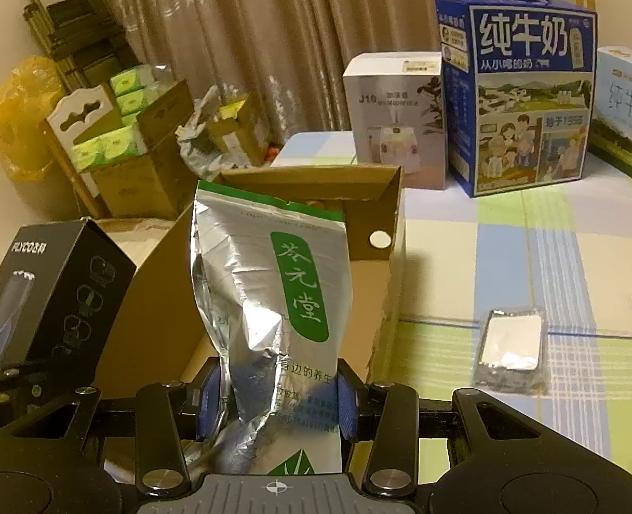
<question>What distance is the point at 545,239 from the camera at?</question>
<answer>44.9cm</answer>
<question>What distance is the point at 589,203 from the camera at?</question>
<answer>48.4cm</answer>
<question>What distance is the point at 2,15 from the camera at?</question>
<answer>97.6cm</answer>
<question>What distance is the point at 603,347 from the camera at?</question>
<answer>31.7cm</answer>
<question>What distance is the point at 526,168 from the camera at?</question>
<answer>50.9cm</answer>
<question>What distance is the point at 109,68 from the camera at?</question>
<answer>152.1cm</answer>
